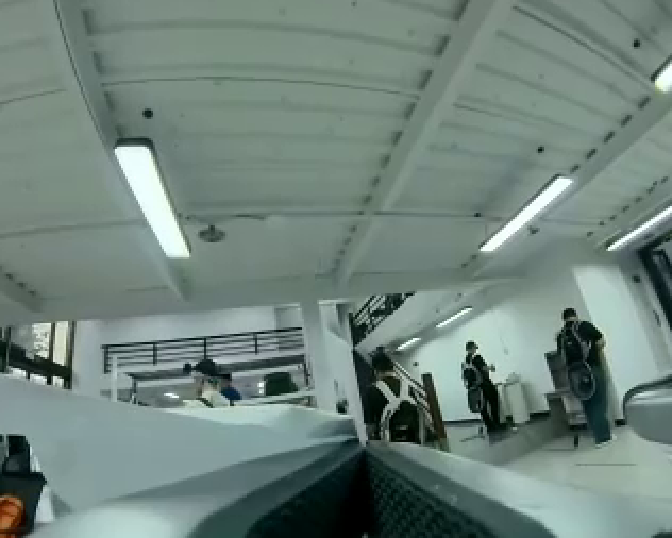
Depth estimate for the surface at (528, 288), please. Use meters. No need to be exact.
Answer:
4.61 meters
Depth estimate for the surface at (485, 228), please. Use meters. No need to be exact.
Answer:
3.53 meters
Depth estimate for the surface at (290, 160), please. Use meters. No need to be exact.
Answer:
2.19 meters
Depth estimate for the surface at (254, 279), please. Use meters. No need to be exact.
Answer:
3.82 meters
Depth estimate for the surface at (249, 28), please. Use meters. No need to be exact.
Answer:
1.33 meters
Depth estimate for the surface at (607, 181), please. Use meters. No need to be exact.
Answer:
2.92 meters
